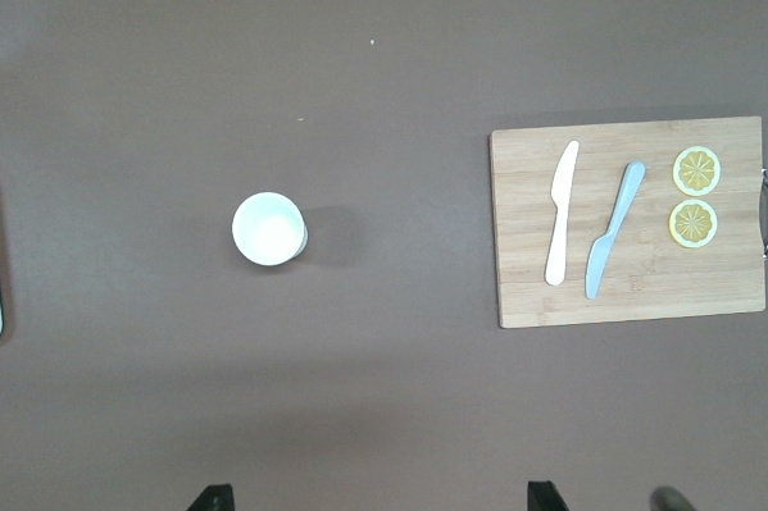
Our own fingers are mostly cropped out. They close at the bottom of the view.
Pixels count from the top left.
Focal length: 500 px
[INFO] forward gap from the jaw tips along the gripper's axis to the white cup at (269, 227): 0.398 m
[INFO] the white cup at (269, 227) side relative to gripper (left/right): left
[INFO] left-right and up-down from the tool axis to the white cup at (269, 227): 0.143 m left / 0.105 m up
